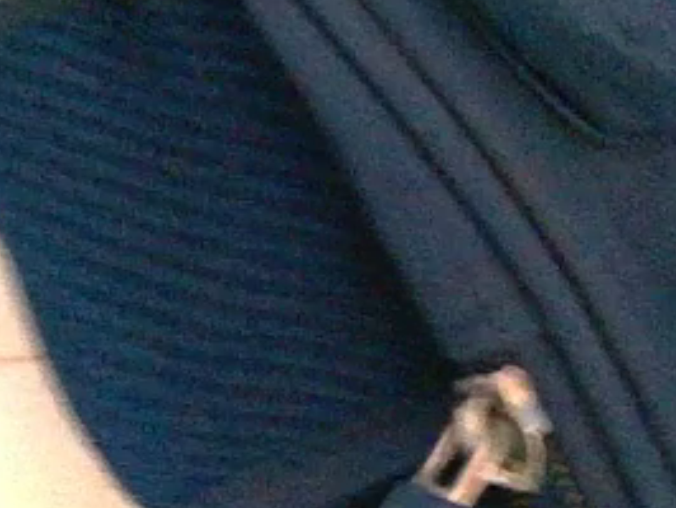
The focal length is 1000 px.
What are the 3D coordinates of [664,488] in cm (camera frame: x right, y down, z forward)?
(3.5, 2.6, 10.7)

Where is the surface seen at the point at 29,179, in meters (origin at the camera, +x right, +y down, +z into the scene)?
(-0.037, -0.009, 0.119)

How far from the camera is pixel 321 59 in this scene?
111 millimetres

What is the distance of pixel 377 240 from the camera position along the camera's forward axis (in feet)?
0.414

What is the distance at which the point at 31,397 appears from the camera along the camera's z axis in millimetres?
153

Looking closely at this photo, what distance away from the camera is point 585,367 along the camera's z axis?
0.108m

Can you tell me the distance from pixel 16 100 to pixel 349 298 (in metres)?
0.046

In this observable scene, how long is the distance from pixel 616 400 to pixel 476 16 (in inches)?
1.76

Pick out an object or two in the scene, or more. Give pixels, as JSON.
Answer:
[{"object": "metal slider", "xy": [494, 427]}]

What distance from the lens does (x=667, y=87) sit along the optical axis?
10.9 cm

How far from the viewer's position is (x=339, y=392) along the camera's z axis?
0.124 meters

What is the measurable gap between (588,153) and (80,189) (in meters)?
0.059

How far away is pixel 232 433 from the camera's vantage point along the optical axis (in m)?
0.122

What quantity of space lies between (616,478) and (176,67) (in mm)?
70

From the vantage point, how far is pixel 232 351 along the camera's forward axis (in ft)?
0.402
